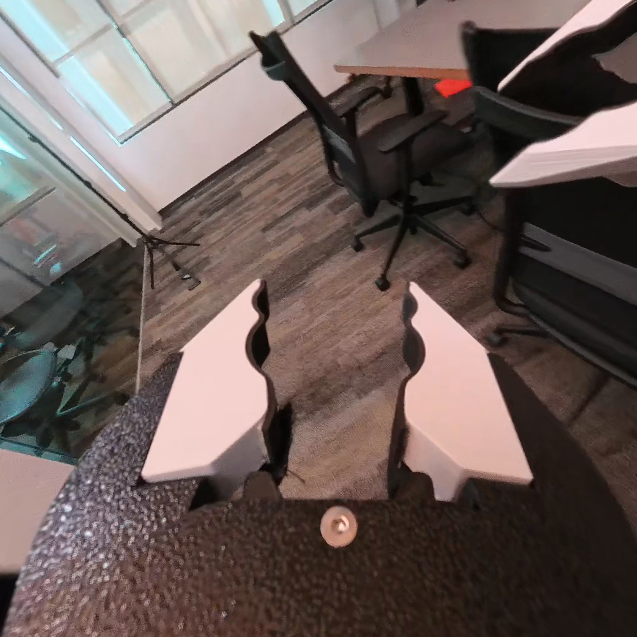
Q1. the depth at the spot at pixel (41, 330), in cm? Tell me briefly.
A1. The spot at pixel (41, 330) sits about 213 centimeters away.

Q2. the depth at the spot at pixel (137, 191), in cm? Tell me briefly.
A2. The spot at pixel (137, 191) sits about 359 centimeters away.

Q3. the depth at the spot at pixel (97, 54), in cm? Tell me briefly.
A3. The spot at pixel (97, 54) sits about 291 centimeters away.

